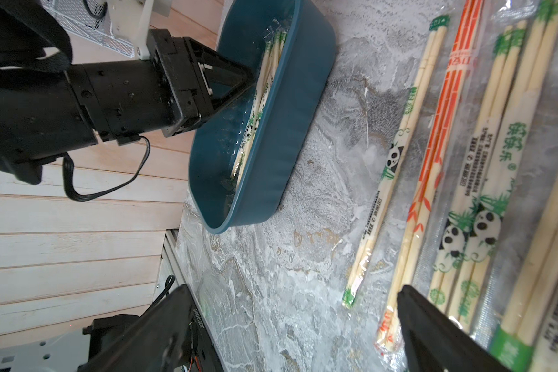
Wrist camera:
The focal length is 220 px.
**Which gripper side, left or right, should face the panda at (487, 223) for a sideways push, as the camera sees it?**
right

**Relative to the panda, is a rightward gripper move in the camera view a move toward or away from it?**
toward

